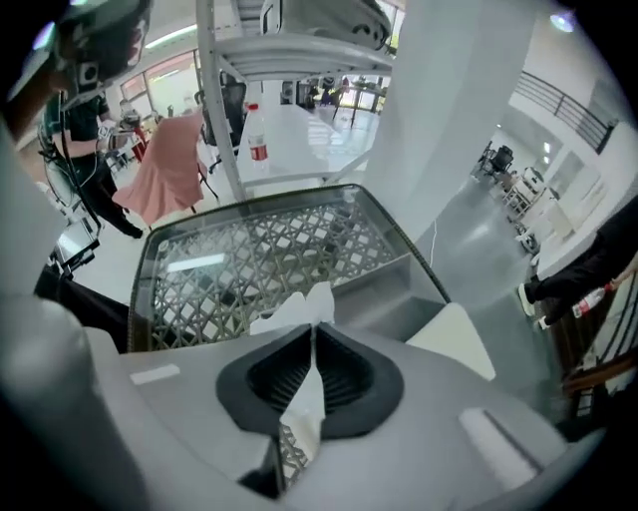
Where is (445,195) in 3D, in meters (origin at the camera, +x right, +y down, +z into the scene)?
(0.415, -0.189, 0.393)

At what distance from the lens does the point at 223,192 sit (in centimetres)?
144.2

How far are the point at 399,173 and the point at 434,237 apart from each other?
0.835 meters

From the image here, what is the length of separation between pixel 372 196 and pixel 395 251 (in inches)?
6.72

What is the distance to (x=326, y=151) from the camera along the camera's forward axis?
680 mm

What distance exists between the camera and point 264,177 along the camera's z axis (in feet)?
1.650

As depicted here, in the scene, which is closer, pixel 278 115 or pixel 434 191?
pixel 434 191

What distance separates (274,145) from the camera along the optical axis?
0.675 m

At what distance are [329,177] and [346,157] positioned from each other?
0.216 metres

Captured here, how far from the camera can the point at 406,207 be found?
0.396 meters

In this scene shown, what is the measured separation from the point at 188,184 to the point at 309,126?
0.944 metres

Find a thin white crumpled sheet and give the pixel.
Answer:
[298, 311]

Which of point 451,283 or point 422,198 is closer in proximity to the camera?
point 422,198

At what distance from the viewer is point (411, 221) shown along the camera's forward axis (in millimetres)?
464

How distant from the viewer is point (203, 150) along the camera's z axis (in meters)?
1.640

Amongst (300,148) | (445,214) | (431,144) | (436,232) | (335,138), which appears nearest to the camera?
(431,144)

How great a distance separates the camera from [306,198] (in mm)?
388

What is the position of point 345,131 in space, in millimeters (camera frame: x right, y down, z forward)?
(493, -2217, 2305)
